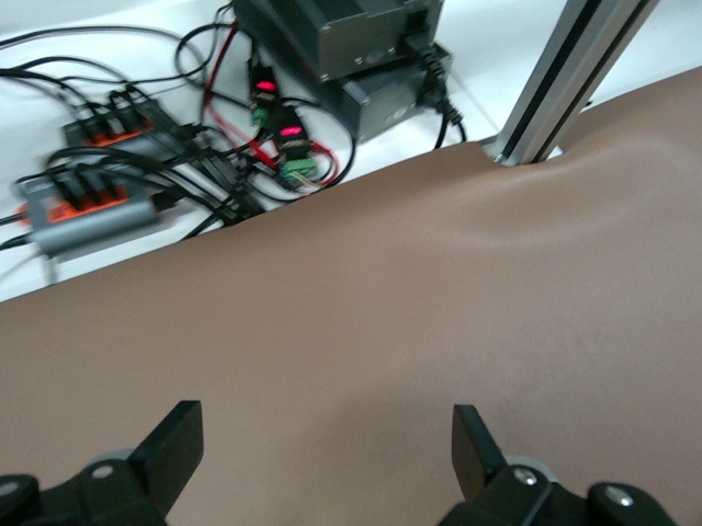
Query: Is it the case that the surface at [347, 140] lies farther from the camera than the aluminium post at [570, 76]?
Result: Yep
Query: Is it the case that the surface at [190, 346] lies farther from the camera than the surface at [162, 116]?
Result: Nope
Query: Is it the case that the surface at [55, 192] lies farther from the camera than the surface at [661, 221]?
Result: Nope
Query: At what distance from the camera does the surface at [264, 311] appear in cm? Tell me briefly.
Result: 33.7cm or so.
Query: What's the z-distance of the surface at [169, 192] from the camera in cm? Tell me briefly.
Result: 36.3cm or so.
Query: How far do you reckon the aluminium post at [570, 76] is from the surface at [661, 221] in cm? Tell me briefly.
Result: 18.5cm
